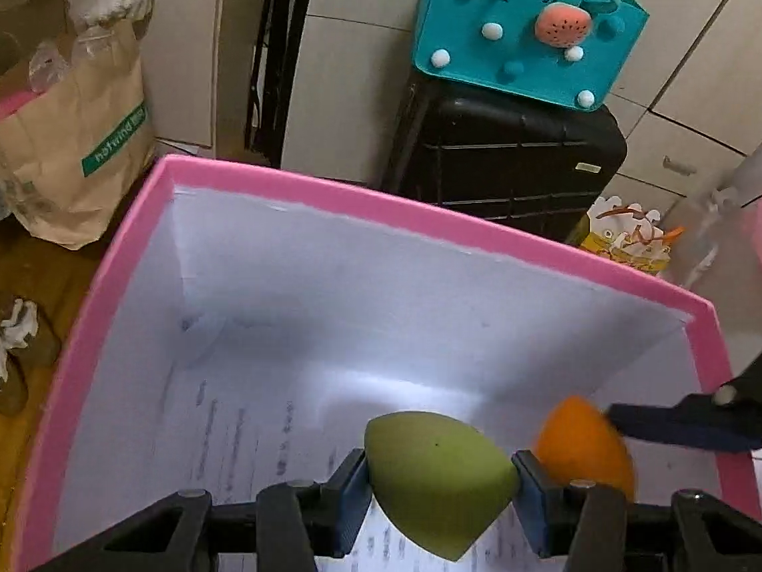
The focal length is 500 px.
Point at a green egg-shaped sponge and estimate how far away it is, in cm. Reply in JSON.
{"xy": [444, 482], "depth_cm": 12.8}
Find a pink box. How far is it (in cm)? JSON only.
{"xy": [258, 311], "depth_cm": 18.9}
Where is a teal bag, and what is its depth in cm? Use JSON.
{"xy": [518, 19], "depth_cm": 52.7}
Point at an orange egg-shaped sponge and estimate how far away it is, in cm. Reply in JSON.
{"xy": [577, 444], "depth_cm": 16.2}
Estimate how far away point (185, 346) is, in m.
0.190
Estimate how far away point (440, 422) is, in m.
0.142
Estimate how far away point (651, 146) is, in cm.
94.6
